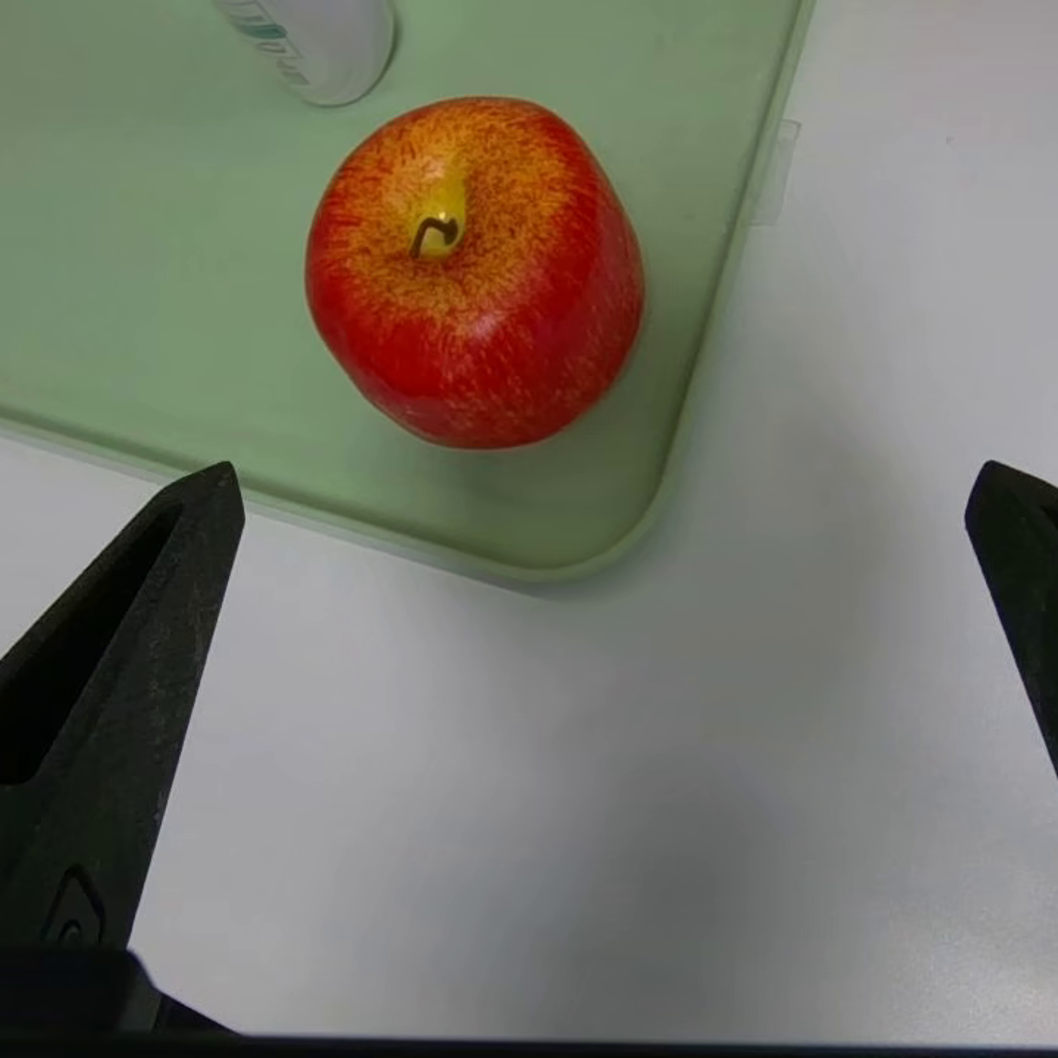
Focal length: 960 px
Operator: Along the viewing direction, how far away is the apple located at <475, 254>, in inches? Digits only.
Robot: 7.9
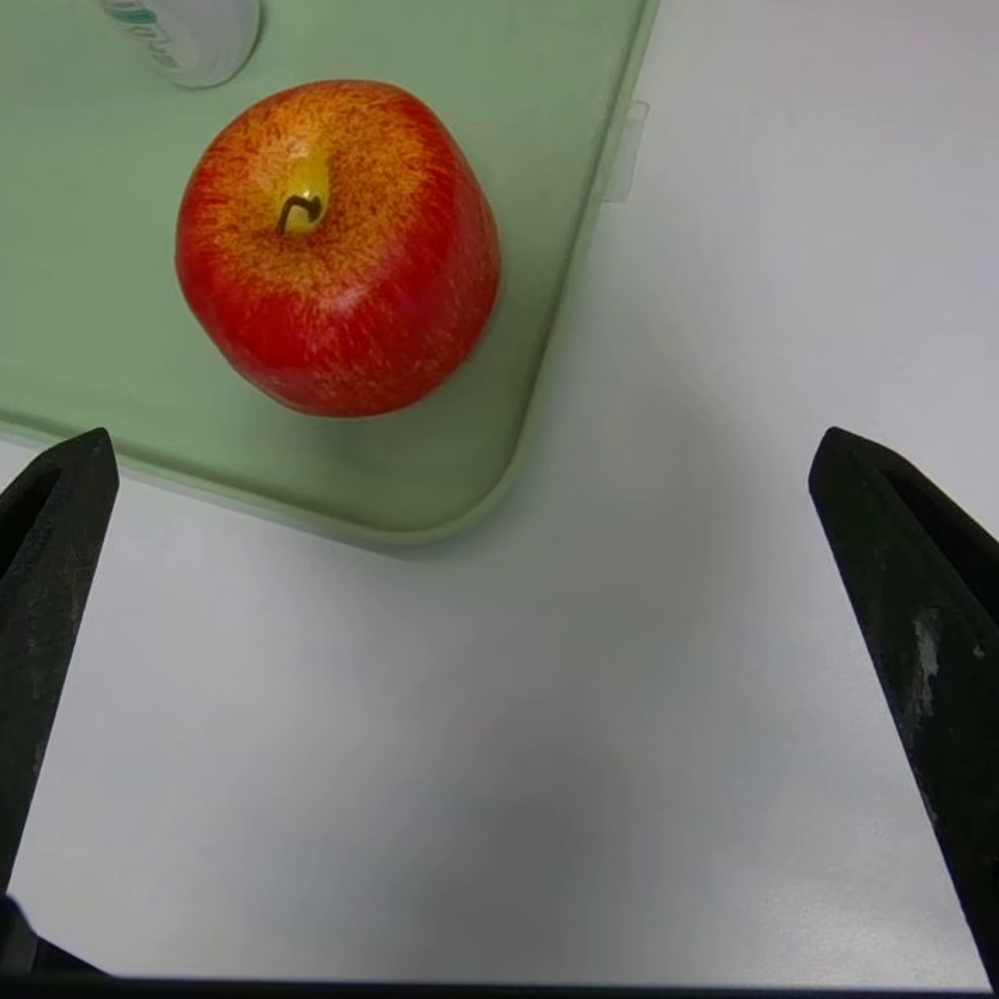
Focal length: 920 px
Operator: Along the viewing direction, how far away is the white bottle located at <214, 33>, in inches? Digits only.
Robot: 11.2
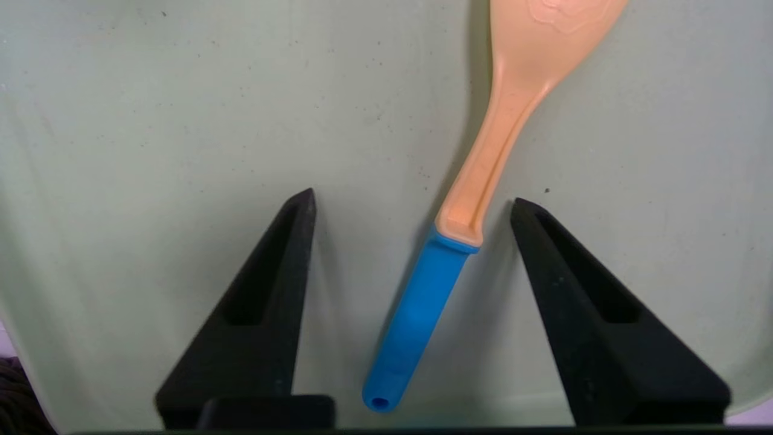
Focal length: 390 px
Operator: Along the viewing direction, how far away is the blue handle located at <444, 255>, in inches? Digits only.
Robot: 4.8
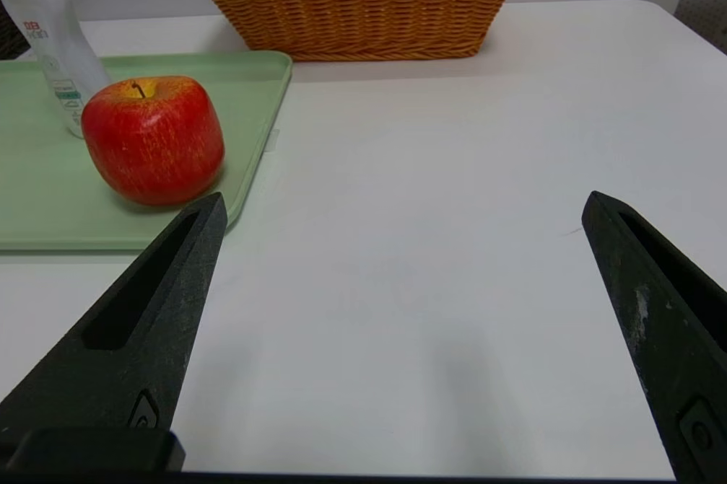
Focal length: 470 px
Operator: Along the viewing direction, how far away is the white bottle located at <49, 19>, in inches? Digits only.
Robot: 12.1
